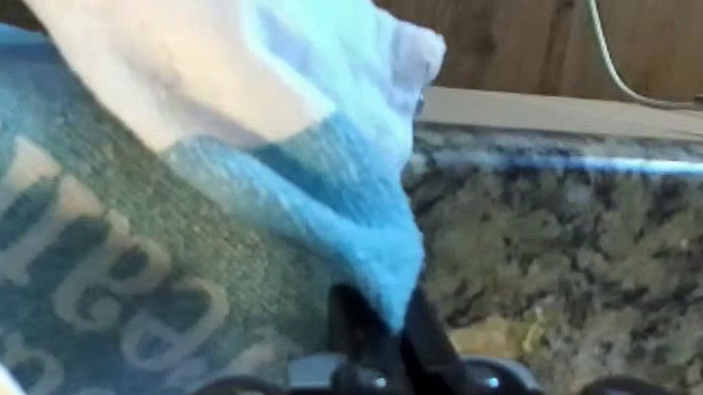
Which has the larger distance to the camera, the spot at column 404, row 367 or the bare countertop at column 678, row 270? the bare countertop at column 678, row 270
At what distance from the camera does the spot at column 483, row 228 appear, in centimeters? roughly 21.7 centimeters
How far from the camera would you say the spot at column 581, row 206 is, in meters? roughly 0.228 meters
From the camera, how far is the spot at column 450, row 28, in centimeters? roughly 112.3 centimeters
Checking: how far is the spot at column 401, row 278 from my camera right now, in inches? roughly 6.2 inches
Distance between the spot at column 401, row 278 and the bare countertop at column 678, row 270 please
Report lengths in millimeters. roughly 118 millimeters
